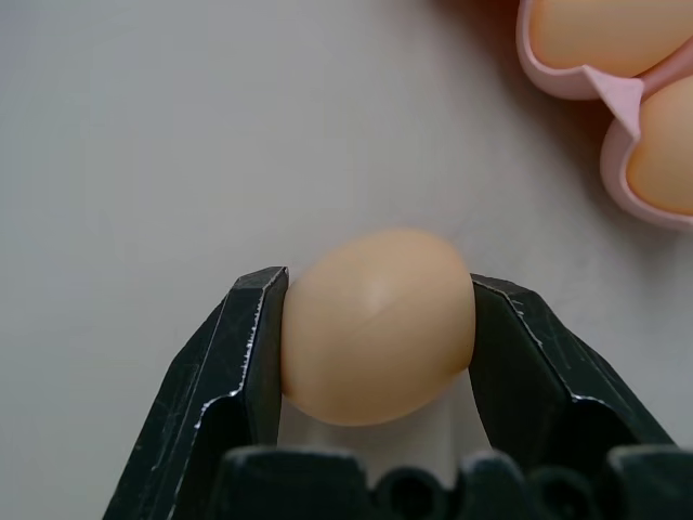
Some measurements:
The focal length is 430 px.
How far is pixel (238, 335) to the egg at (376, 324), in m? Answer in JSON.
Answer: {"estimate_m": 0.024}
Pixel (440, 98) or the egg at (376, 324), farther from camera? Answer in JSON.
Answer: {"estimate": "pixel (440, 98)"}
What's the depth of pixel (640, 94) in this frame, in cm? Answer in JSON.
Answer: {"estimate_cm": 10.7}
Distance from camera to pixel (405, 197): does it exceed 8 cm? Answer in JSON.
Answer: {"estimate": true}
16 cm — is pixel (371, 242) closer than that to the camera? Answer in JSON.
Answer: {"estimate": true}
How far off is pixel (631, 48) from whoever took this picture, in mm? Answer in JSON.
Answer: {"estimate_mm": 106}
